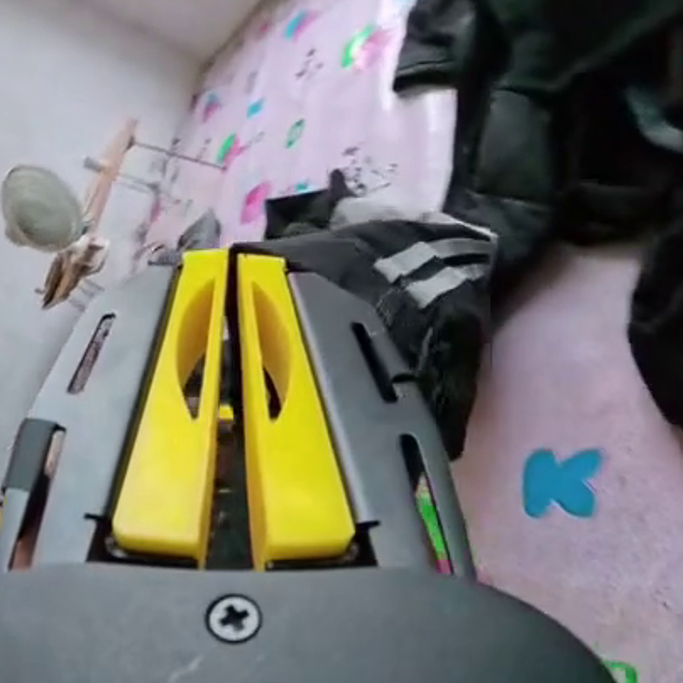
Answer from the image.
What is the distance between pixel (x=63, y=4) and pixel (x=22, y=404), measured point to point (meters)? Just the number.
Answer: 2.07
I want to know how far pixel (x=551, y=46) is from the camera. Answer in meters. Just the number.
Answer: 0.51
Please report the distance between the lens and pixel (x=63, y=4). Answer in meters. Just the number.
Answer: 1.75
